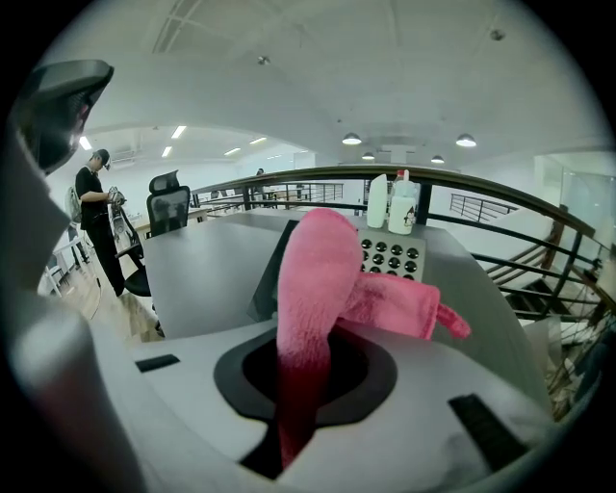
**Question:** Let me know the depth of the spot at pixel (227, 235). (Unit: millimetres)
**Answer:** approx. 506 millimetres

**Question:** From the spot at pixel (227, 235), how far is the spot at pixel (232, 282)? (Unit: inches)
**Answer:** approx. 12.4 inches

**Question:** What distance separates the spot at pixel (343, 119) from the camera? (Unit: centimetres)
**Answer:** approx. 379.9 centimetres

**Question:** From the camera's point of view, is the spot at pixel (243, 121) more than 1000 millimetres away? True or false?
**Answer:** true

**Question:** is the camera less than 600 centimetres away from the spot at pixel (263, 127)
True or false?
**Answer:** true

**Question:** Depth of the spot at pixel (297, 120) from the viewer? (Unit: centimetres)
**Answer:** approx. 333.4 centimetres

